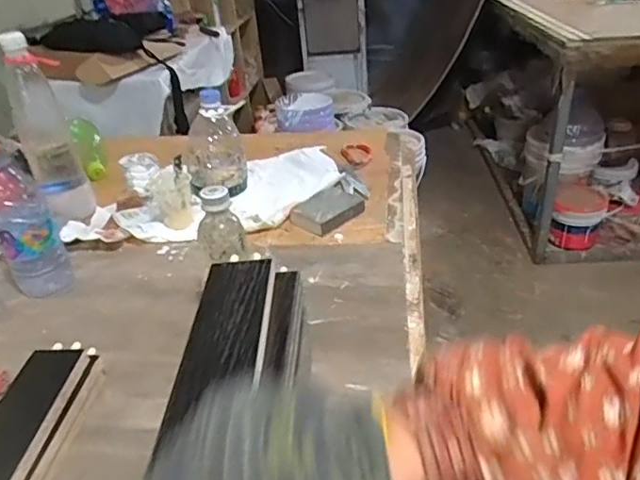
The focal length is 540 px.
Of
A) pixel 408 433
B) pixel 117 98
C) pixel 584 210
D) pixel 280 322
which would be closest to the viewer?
pixel 408 433

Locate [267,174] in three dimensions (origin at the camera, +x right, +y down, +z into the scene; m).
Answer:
(-0.096, -0.119, 0.997)

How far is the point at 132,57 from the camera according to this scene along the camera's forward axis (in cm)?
159.2

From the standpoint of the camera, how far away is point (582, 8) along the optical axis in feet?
6.787

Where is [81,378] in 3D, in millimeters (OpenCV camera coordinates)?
(-238, 139, 539)

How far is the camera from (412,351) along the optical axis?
0.588m

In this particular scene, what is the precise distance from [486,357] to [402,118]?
94.25 inches

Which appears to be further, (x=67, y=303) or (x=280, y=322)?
(x=67, y=303)

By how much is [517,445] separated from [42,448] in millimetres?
405

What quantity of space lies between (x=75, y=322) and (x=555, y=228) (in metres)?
1.891

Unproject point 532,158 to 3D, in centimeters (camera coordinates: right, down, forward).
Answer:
(88.2, -33.6, 225.0)

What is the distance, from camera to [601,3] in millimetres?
2111

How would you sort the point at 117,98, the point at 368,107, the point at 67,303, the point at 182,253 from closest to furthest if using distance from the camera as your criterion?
the point at 67,303 → the point at 182,253 → the point at 117,98 → the point at 368,107

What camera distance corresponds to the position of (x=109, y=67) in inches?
60.28

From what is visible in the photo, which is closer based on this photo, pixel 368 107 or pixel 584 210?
pixel 584 210

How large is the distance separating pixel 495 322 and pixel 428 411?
1.707m

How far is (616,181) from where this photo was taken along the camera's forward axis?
86.88 inches

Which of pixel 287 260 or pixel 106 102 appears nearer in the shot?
pixel 287 260

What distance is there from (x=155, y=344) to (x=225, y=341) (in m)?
0.271

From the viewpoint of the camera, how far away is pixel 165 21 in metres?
1.783

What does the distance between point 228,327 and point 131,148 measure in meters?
0.746

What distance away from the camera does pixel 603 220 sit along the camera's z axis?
2.066 meters

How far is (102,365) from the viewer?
1.906ft
